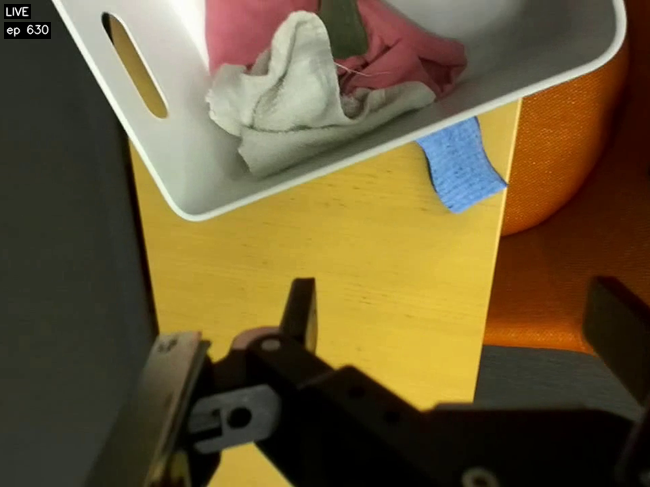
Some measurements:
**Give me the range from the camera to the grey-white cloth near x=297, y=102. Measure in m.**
0.432 m

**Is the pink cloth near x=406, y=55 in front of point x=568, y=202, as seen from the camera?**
yes

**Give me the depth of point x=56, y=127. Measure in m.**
0.608 m

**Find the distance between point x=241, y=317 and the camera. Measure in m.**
0.706 m

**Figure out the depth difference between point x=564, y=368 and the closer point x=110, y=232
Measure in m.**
0.773 m

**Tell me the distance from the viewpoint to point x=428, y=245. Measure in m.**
0.577 m

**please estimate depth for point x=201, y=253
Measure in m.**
0.681 m

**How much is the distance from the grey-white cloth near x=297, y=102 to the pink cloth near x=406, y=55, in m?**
0.118 m

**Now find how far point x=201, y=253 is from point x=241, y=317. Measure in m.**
0.106 m

